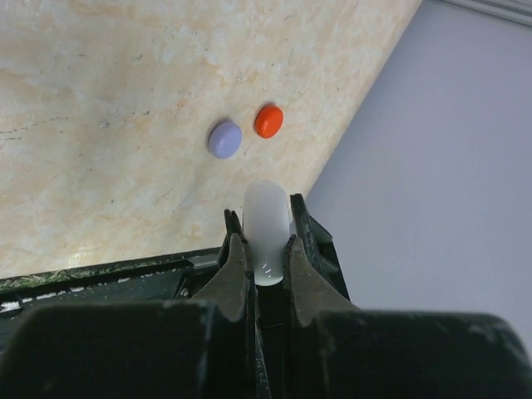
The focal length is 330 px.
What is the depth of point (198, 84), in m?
0.35
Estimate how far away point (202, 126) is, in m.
0.39
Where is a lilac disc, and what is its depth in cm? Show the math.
Location: (226, 136)
Edges: (217, 156), (233, 123)
Size in pixels = √((233 − 217)² + (156 − 123)²) = 37 px
Physical size ≈ 4.7 cm
Distance from the camera = focal length × physical size / size in pixels = 330 × 4.7 / 37 = 41.9 cm
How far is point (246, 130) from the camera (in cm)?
46.3
